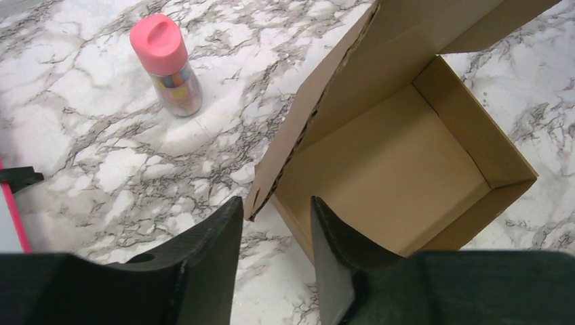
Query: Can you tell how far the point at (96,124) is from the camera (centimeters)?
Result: Around 34.2 cm
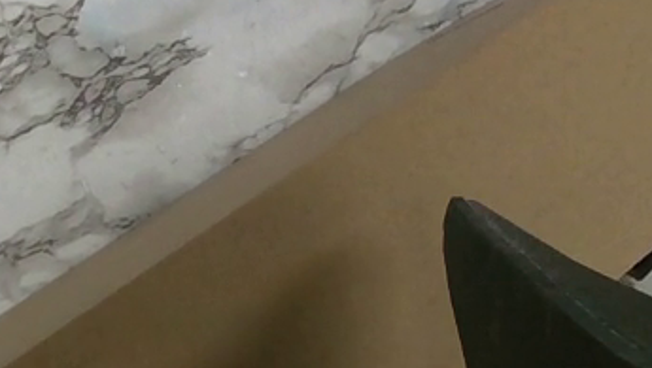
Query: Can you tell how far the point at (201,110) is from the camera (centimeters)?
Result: Around 35.4 cm
